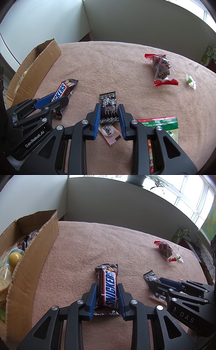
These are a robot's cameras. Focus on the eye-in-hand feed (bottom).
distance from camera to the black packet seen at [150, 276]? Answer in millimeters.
154 mm.

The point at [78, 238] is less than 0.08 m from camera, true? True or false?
False

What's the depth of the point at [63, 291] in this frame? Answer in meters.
It's about 0.109 m away.

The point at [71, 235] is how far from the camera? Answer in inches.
It's about 7.5 in away.

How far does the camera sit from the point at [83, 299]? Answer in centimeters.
Looks like 8.5 cm.

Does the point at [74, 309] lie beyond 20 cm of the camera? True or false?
False

